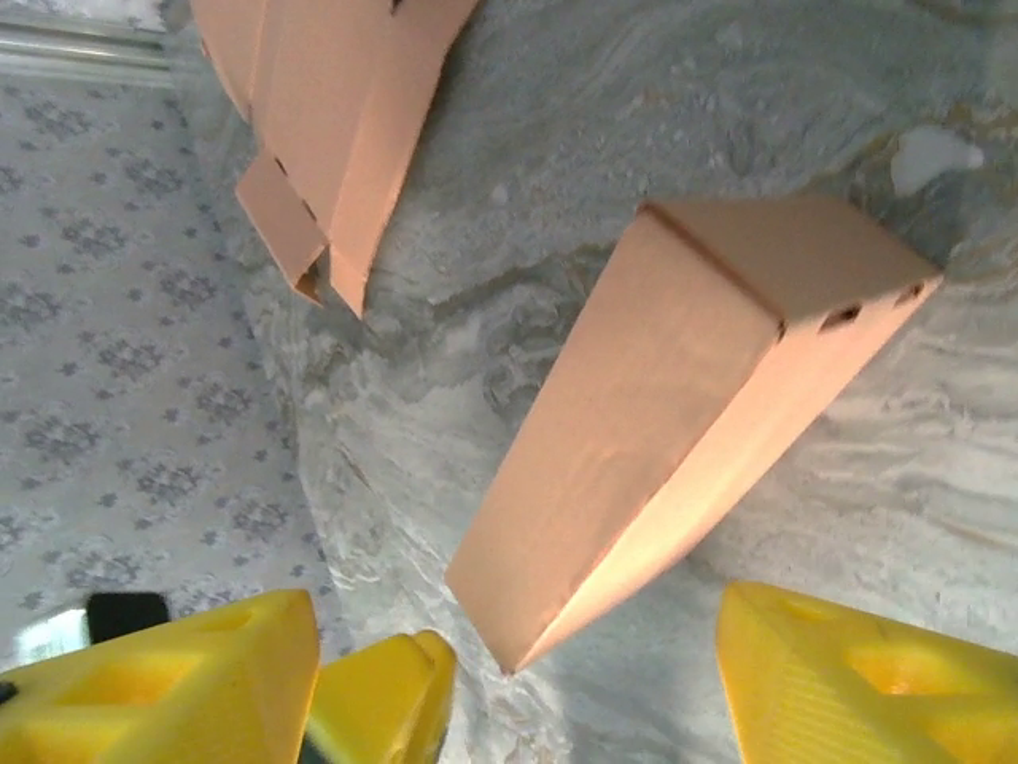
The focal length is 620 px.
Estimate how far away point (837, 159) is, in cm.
19.1
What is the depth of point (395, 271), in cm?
38.1
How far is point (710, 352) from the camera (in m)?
0.123
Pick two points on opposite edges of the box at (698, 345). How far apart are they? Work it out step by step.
Real size ≈ 17.1 cm
Endpoints: (461, 602), (833, 200)
Apparent size = √((833 - 461)² + (602 - 200)²) = 548 px
